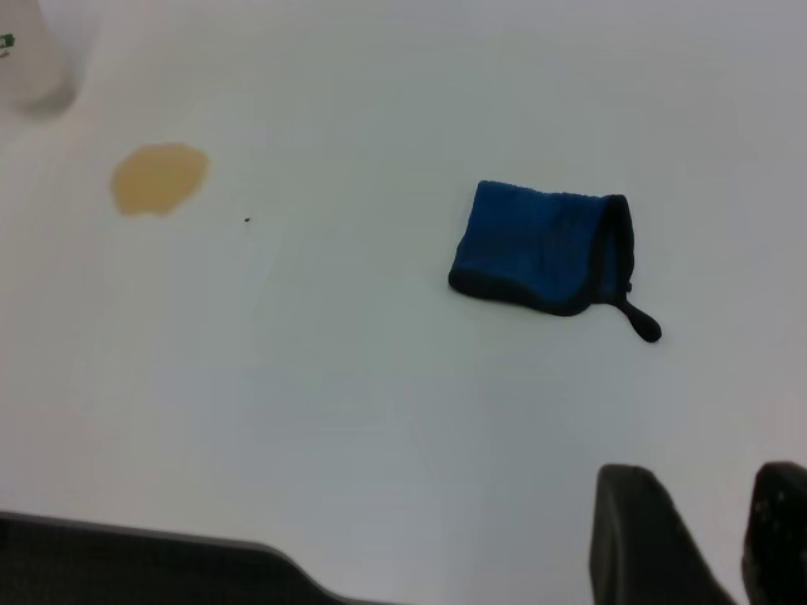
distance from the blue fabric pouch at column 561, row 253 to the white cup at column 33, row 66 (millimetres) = 441
